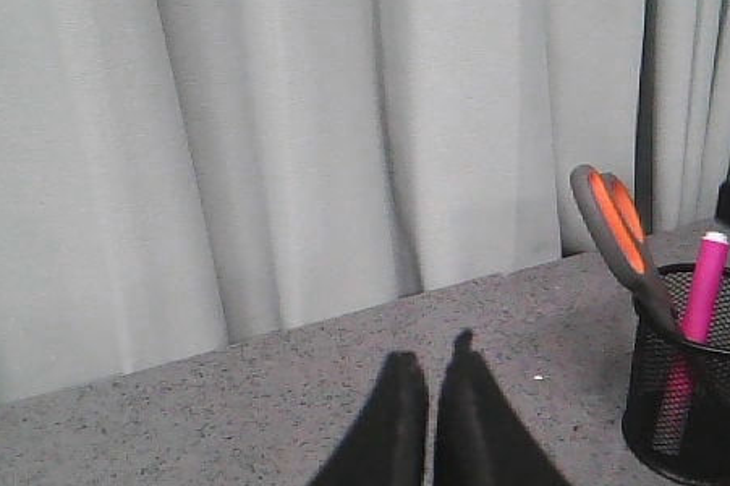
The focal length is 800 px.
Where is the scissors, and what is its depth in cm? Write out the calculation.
Position in the image: (601, 193)
Edge pixels: (591, 167), (649, 313)
Apparent span = √((649 − 591)² + (313 − 167)²) = 157 px
True span ≈ 8.6 cm
Distance from the camera = focal length × true span / apparent span = 800 × 8.6 / 157 = 43.8 cm
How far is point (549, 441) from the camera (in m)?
0.482
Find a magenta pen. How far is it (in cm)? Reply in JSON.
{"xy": [709, 271], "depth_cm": 41.3}
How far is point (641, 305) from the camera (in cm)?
44.1
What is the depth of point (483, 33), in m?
0.551
